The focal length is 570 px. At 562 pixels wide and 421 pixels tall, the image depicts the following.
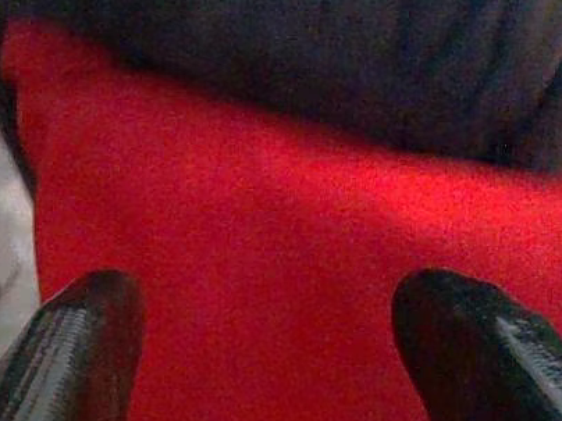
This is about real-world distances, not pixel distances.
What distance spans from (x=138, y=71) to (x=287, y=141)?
5.5 cm

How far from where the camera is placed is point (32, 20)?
177 mm

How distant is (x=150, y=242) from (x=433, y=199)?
0.071m

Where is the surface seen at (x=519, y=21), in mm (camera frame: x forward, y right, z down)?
(147, 58, -46)

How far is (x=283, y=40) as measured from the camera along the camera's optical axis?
0.150 m

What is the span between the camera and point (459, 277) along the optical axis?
3.61 inches

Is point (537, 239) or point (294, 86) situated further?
point (294, 86)

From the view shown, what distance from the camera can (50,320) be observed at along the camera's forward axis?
0.072m

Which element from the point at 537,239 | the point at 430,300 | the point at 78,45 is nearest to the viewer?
the point at 430,300

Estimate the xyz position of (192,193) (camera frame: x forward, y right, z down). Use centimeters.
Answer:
(14.8, -2.3, -0.4)

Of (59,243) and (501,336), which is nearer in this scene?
(501,336)

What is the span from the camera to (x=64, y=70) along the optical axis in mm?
180

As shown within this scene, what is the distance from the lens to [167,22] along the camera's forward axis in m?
0.156

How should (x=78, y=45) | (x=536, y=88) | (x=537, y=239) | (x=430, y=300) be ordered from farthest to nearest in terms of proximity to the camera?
(x=78, y=45), (x=536, y=88), (x=537, y=239), (x=430, y=300)

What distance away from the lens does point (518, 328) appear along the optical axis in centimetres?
7.3

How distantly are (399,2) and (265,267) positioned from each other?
0.233 feet

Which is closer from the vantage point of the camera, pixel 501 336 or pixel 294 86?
pixel 501 336

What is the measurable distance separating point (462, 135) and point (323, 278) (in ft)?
0.195

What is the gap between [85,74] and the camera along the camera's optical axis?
0.178 m

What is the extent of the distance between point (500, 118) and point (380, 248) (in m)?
0.055

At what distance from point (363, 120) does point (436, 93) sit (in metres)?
0.020

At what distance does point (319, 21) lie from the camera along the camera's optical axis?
0.477ft

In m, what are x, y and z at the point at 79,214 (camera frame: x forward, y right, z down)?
(0.160, -0.058, 0.001)
